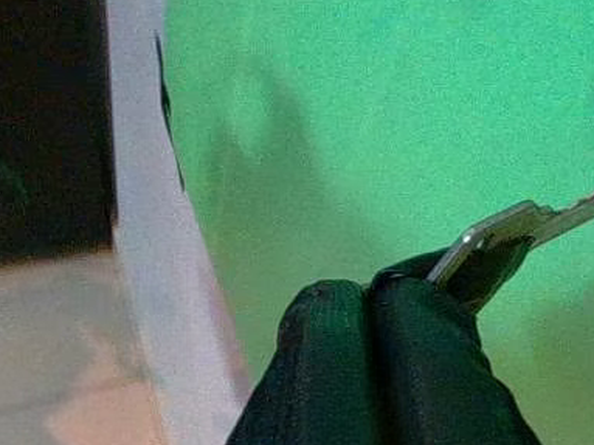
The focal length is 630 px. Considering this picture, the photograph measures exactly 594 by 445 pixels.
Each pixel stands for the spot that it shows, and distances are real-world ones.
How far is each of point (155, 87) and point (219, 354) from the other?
9.28 inches

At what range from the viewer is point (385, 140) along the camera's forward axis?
0.203 metres

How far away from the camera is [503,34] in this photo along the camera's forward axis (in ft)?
0.483

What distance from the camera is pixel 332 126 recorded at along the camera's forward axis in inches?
9.27

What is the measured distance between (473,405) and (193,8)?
1.162 feet

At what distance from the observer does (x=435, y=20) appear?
0.170m

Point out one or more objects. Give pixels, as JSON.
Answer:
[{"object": "key", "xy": [590, 197]}]

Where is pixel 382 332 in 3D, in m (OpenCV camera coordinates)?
(0.011, 0.014, 0.081)

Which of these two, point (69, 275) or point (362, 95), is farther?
point (69, 275)

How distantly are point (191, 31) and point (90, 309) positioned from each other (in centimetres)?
66.2

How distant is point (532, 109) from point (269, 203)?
0.184 m

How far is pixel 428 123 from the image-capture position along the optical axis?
180 millimetres

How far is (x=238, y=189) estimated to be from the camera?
13.99 inches

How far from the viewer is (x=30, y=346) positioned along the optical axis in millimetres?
907

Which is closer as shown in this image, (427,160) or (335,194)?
(427,160)

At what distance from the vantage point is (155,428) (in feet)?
2.764

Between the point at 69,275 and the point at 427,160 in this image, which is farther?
the point at 69,275

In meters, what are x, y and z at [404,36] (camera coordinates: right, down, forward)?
(0.031, -0.054, 0.184)
